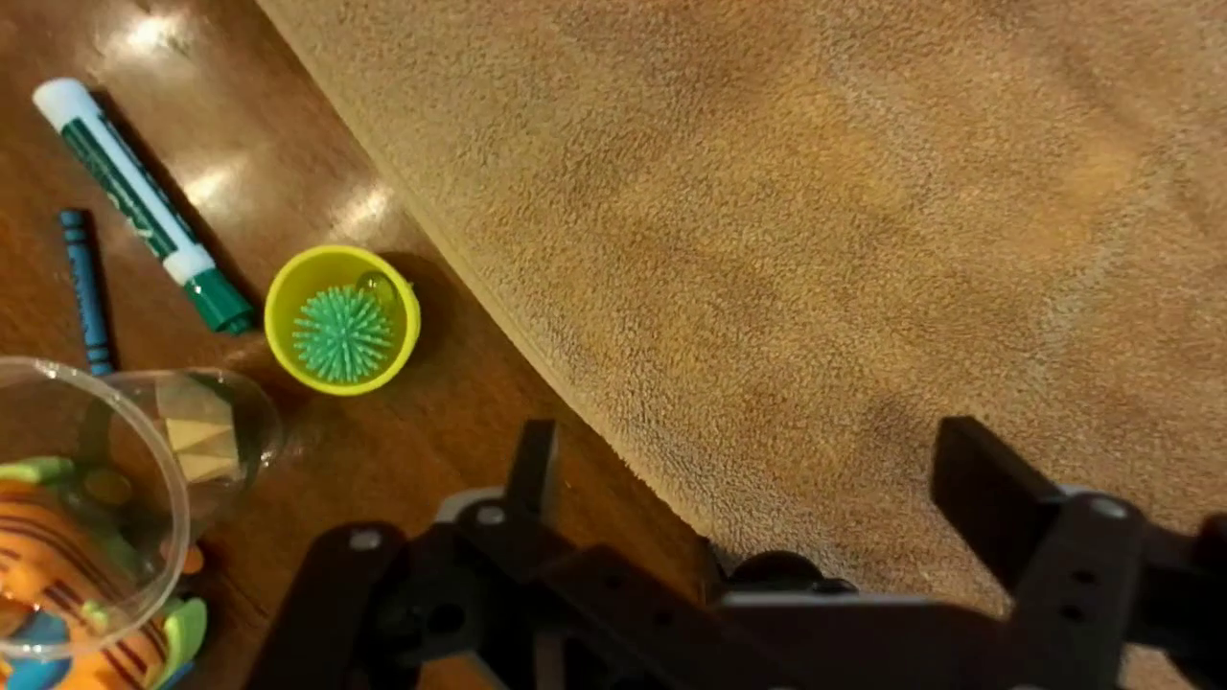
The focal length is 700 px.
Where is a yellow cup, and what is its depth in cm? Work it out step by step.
Position in the image: (330, 266)
Edges: (299, 381), (381, 259)
Size in pixels = sqrt((381 - 299)^2 + (381 - 259)^2) = 147 px
True size: about 5.8 cm
Depth = focal length * true size / size in pixels = 700 * 5.8 / 147 = 27.6 cm
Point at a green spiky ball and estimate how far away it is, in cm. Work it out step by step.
Position in the image: (342, 336)
Edges: (293, 334), (391, 334)
Size in pixels = 391 - 293 = 98 px
True size: about 3.6 cm
Depth = focal length * true size / size in pixels = 700 * 3.6 / 98 = 25.7 cm
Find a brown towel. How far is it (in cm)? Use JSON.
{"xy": [824, 221], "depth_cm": 29.2}
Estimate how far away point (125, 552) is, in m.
0.298
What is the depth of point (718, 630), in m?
0.081
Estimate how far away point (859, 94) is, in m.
0.281
